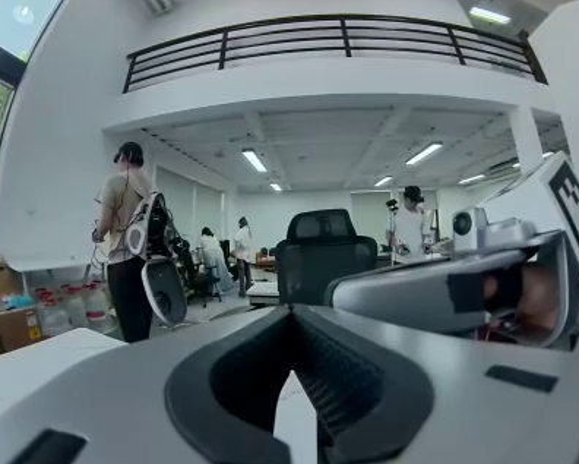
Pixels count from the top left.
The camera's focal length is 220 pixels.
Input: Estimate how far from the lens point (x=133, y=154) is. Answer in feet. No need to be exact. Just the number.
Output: 4
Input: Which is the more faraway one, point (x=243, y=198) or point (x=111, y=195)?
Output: point (x=243, y=198)
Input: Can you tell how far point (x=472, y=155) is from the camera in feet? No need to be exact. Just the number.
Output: 12
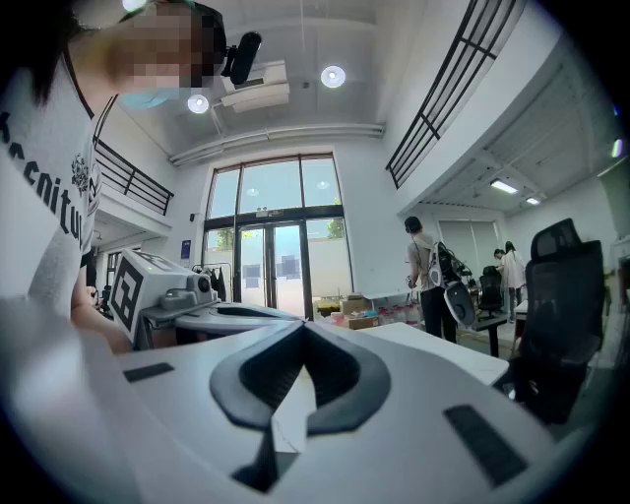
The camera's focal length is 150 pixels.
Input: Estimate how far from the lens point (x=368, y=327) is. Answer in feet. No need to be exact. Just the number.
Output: 6
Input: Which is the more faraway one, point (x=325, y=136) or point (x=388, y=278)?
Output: point (x=325, y=136)
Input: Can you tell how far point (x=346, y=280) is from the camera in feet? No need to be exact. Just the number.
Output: 10
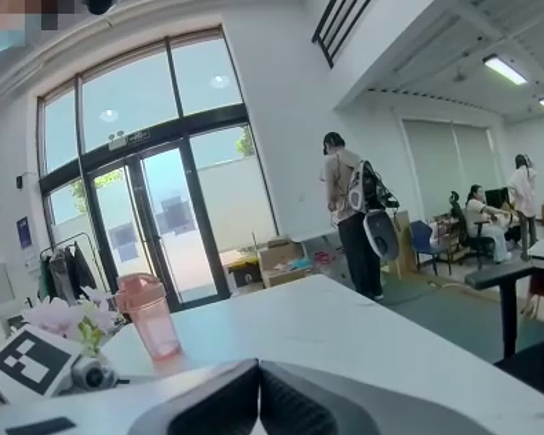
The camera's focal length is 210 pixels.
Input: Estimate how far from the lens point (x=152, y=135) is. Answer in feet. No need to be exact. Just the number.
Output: 9
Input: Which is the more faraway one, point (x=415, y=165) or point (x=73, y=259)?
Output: point (x=415, y=165)
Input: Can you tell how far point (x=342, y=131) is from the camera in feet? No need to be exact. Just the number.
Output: 9
